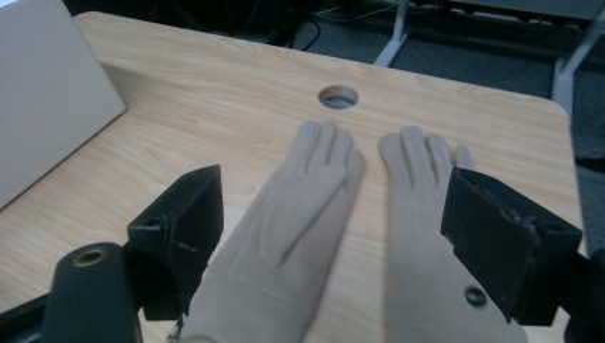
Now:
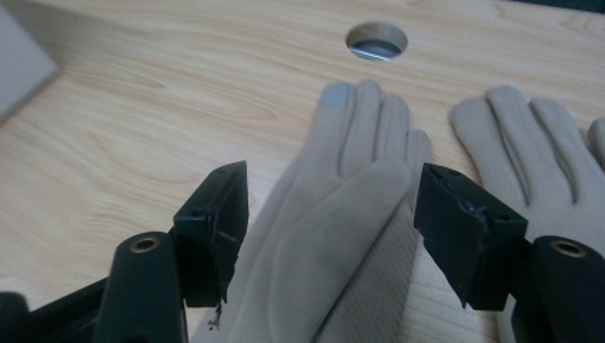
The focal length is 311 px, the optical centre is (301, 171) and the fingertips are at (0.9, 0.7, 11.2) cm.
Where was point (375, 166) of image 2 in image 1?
[327, 168]
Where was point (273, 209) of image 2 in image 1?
[265, 193]
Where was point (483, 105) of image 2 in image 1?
[397, 137]
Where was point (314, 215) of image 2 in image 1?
[288, 193]
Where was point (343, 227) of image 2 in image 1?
[304, 199]
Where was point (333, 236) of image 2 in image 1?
[298, 204]
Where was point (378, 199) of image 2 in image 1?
[325, 185]
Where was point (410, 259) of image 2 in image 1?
[344, 220]
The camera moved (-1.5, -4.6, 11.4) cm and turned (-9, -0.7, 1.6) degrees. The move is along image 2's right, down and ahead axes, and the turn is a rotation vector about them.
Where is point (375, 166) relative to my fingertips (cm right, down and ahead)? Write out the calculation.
Match in image 1: (327, 168)
Lens distortion: small
Without the rotation = (327, 168) rotated by (9, 0.7, -1.6) degrees = (330, 118)
Shift in y = 118 - 166 = -48 px
Pixels from centre = 118 - 171 = -53 px
Depth = (focal length * move down - pixels from centre * move ahead) / shift = (311 * (-4.6) - (-53) * 11.4) / (-48) = (-1430.6 - (-604.2)) / (-48) = -826.4 / (-48) = 17.2 cm
Right of the camera = (x - centre x) * depth / focal length = (375 - 301) * 17.2 / 311 = 4.1 cm
Down from the camera = (y - centre y) * depth / focal length = (166 - 171) * 17.2 / 311 = -0.3 cm
Offset = (right, down, depth) - fingertips = (4.1, -0.3, 17.2) - (0.9, 0.7, 11.2) = (3.2, -1.0, 6.0) cm
Between the fingers? no
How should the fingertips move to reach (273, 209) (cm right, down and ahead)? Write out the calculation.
Match in image 1: (265, 193)
Lens distortion: small
Without the rotation = (265, 193) rotated by (9, 0.7, -1.6) degrees = (269, 145)
Shift in y = 145 - 209 = -64 px
Pixels from centre = 145 - 171 = -26 px
Depth = (focal length * move down - pixels from centre * move ahead) / shift = (311 * (-4.6) - (-26) * 11.4) / (-64) = (-1430.6 - (-296.4)) / (-64) = -1134.2 / (-64) = 17.7 cm
Right of the camera = (x - centre x) * depth / focal length = (273 - 301) * 17.7 / 311 = -1.6 cm
Down from the camera = (y - centre y) * depth / focal length = (209 - 171) * 17.7 / 311 = 2.2 cm
Offset = (right, down, depth) - fingertips = (-1.6, 2.2, 17.7) - (0.9, 0.7, 11.2) = (-2.5, 1.5, 6.5) cm
Between the fingers? no
